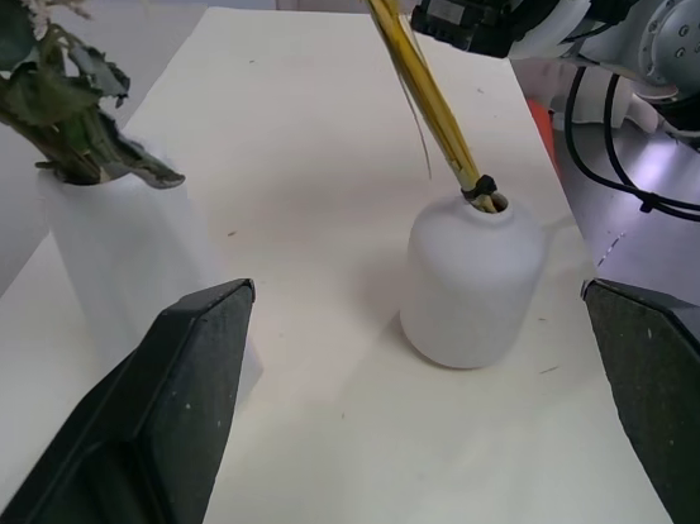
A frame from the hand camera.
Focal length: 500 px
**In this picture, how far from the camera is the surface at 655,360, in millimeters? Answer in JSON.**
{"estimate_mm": 76}

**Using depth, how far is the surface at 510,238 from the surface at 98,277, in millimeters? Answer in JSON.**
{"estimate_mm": 174}

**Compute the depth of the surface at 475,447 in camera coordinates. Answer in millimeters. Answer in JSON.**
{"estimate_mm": 236}

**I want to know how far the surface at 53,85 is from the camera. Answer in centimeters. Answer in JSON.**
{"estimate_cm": 13.7}

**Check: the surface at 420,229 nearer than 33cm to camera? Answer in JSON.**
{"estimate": true}

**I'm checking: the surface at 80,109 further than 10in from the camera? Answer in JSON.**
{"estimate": false}

